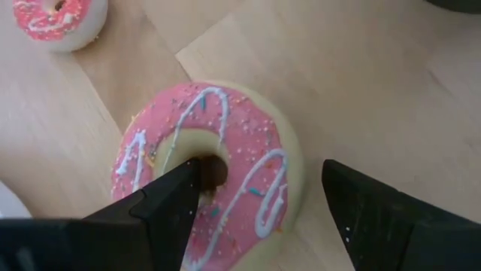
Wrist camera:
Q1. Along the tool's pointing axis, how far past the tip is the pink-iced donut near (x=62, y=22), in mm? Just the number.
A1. 42

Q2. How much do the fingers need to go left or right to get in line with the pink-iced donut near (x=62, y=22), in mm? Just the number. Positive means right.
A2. -103

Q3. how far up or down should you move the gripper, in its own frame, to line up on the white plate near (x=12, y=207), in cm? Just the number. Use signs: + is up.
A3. -2.2

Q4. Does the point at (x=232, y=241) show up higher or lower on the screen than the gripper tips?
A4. lower

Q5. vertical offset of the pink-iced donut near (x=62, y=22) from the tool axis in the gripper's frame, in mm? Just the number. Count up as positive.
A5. 67

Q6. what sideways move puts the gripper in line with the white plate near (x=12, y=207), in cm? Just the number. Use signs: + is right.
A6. -12.7

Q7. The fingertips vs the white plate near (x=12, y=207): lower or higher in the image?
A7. higher

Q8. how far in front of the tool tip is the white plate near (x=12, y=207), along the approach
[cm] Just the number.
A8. 0.6

